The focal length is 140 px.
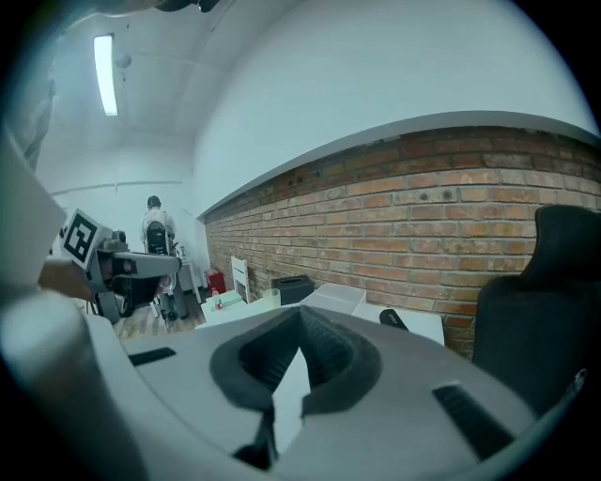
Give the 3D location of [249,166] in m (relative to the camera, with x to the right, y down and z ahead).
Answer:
(-0.331, -0.450, 0.808)

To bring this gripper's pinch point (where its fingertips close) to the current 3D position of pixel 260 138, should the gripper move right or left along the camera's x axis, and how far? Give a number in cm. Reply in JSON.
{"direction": "left", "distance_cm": 23.2}

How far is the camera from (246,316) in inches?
21.90

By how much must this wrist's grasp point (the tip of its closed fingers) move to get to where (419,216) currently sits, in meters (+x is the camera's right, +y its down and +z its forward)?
(0.423, -0.131, 0.311)

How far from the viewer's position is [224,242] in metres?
1.615

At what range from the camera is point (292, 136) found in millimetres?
558

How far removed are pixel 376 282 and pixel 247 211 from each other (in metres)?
1.068

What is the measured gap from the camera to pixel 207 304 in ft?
3.647

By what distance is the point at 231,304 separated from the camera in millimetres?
1167

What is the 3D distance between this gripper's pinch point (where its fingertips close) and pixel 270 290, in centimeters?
55.7

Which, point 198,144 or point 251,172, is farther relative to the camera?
point 198,144

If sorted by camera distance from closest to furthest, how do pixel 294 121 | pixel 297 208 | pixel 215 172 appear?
pixel 294 121 < pixel 297 208 < pixel 215 172

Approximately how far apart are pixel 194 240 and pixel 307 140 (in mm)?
2601

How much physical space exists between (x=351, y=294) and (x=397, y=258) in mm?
229

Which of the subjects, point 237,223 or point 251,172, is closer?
point 251,172

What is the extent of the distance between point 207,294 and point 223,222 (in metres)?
1.387

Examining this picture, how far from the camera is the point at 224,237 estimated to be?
159.1 centimetres

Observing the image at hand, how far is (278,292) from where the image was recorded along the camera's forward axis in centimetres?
59.6

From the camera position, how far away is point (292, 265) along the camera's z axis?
34.15 inches

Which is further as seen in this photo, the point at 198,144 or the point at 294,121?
the point at 198,144

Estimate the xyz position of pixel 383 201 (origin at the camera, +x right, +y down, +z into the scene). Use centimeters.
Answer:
(31.4, -14.2, 49.5)

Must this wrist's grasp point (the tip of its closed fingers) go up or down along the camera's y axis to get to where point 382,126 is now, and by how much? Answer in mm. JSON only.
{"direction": "up", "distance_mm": 402}

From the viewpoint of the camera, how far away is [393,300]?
503mm

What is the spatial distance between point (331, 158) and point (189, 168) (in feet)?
9.248

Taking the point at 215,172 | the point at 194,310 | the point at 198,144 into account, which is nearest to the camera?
the point at 215,172

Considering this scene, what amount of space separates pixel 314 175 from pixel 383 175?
1.095 ft

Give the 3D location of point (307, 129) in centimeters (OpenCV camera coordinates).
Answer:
(2.3, -45.2, 50.4)
